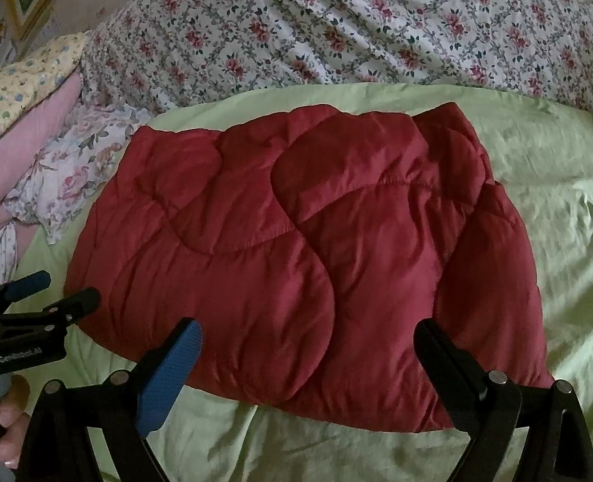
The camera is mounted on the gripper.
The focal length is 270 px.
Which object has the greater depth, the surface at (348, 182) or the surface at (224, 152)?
Seen from the camera, of the surface at (348, 182) and the surface at (224, 152) the further one is the surface at (224, 152).
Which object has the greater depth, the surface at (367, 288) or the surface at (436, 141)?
Seen from the camera, of the surface at (367, 288) and the surface at (436, 141) the further one is the surface at (436, 141).
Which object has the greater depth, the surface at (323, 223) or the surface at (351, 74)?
Seen from the camera, of the surface at (323, 223) and the surface at (351, 74) the further one is the surface at (351, 74).
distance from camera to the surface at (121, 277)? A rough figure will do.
From where the picture was taken, the surface at (121, 277) is about 219 mm away.
